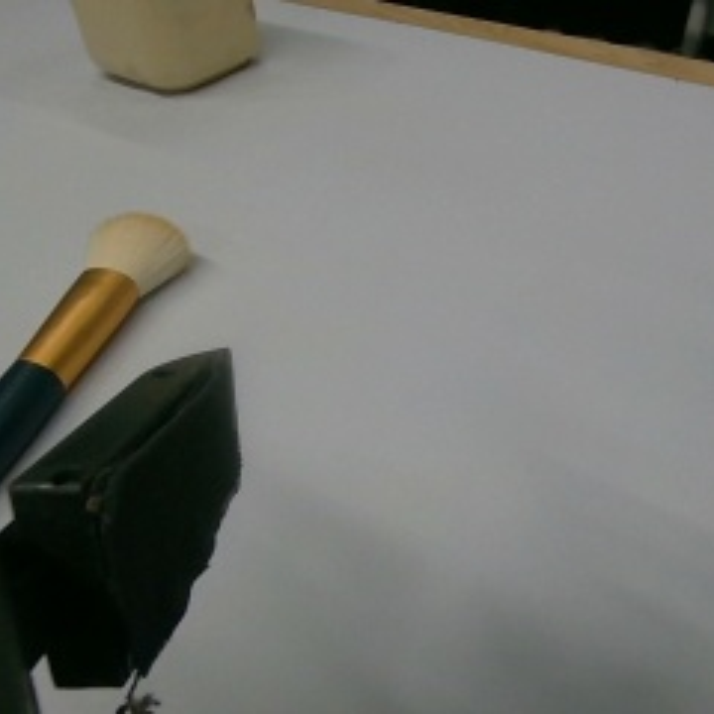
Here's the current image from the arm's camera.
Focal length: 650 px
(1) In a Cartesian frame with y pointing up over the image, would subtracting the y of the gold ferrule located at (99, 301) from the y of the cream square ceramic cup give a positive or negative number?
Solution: positive
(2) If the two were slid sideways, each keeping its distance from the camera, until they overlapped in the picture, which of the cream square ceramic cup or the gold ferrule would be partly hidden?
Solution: the cream square ceramic cup
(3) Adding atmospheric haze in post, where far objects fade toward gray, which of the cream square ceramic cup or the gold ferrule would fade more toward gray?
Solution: the cream square ceramic cup
